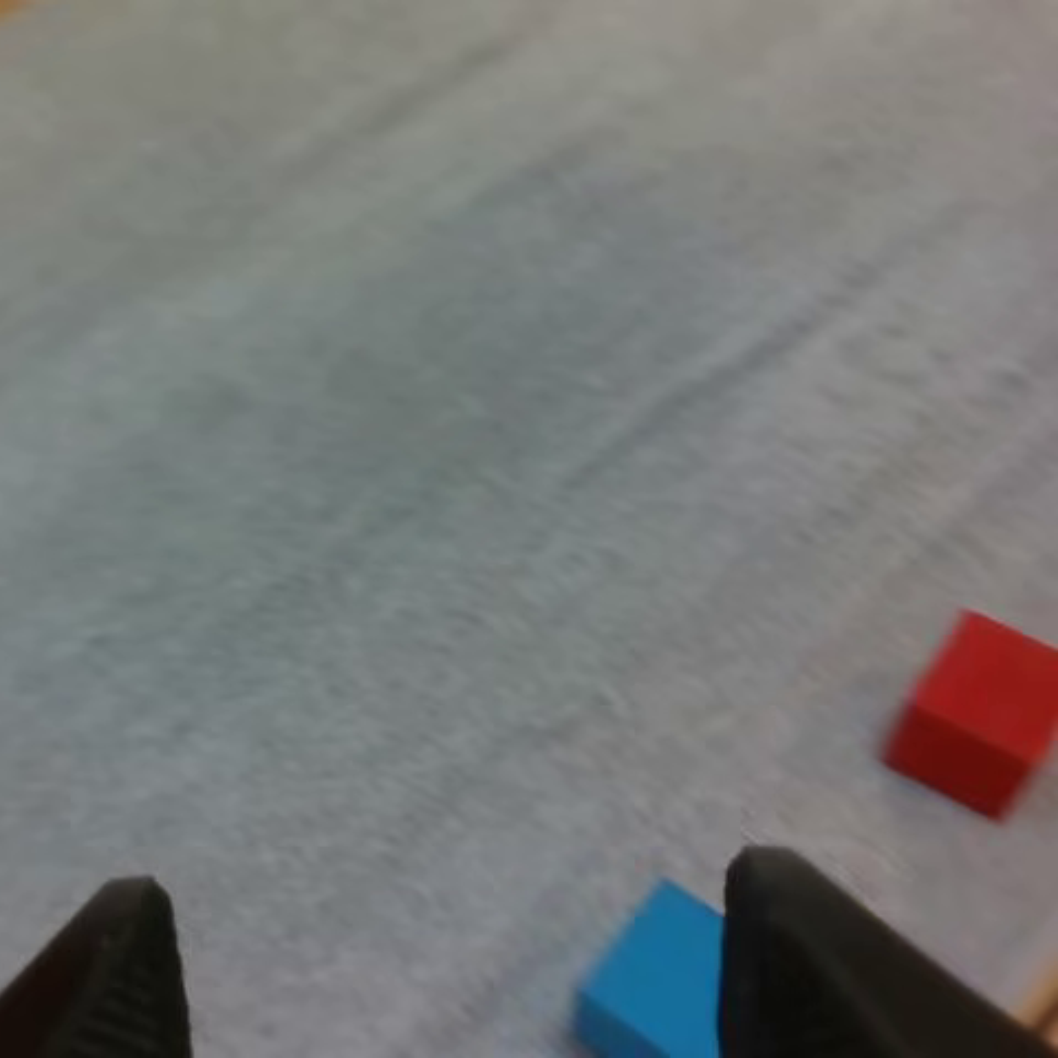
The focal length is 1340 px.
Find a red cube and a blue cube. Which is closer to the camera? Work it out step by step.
Red cube: at (975, 715), depth ≈ 38.6 cm
Blue cube: at (655, 975), depth ≈ 34.9 cm
Comparison: 34.9 < 38.6
Closer to the camera: blue cube
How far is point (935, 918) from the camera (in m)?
0.392
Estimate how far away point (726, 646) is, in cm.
45.2
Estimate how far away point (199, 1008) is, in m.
0.397
